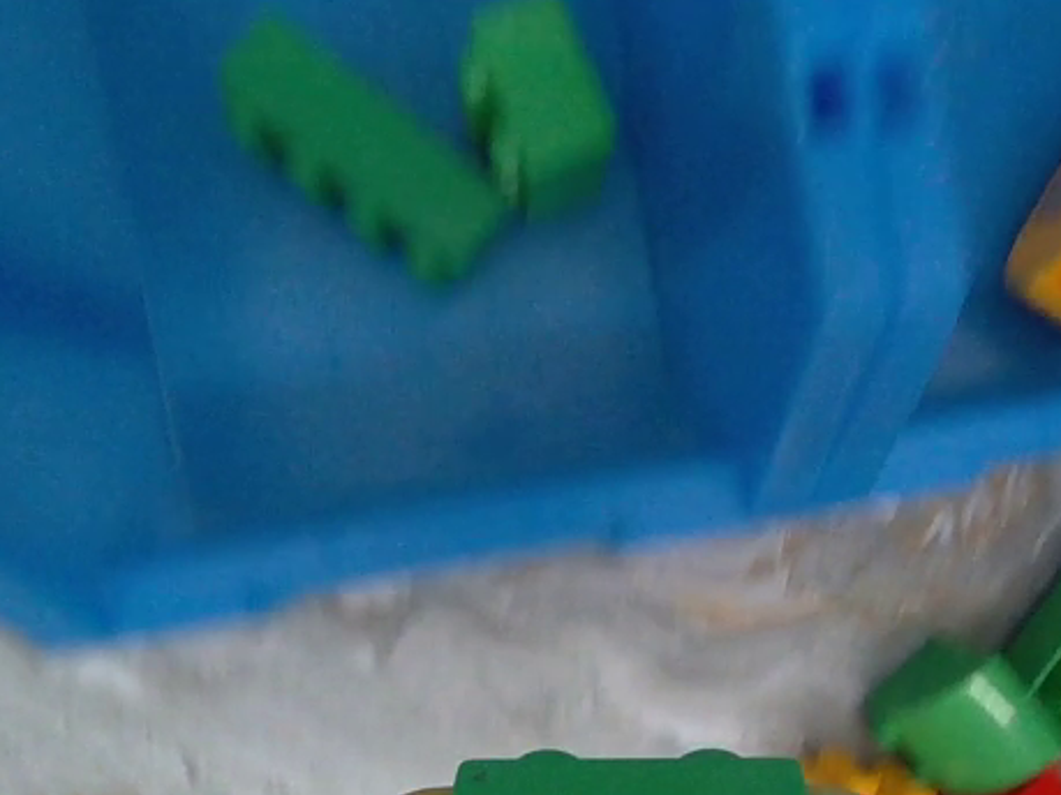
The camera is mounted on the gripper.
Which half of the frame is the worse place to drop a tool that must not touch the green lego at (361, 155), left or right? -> left
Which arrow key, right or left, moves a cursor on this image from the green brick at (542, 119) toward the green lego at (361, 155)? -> left
